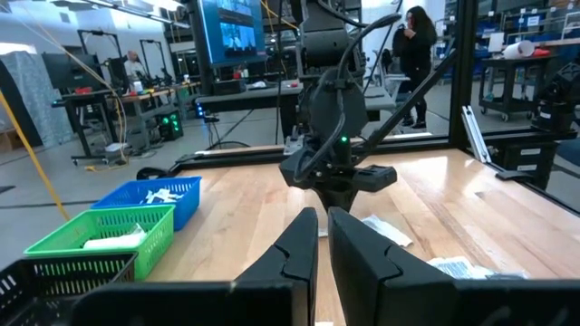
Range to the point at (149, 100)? Somewhere near 4.44 meters.
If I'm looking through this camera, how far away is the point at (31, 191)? 3.25 meters, roughly.
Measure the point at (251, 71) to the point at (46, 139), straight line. Just about 4.52 meters.
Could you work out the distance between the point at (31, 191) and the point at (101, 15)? Approximately 2.69 meters.
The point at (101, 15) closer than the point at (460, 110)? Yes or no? no
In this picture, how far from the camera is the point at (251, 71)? I'd say 1.39 meters.
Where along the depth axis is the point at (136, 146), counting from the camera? Roughly 4.27 meters from the viewpoint.
